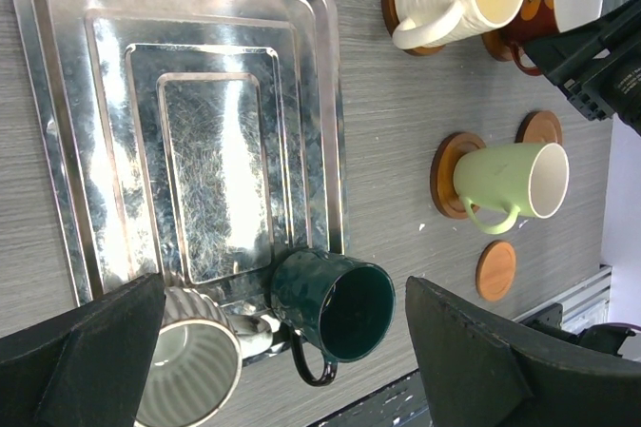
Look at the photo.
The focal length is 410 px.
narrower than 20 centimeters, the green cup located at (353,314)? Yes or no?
Yes

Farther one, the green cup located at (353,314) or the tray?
The green cup

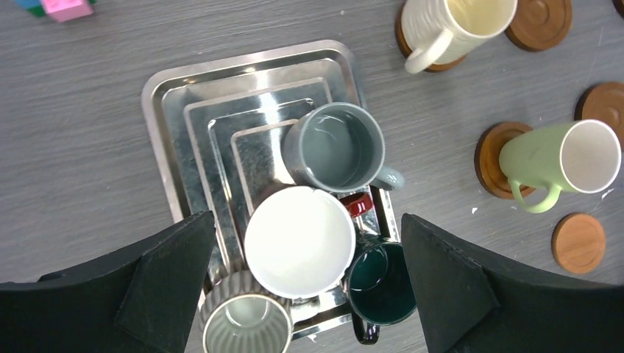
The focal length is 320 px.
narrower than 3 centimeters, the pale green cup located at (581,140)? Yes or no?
No

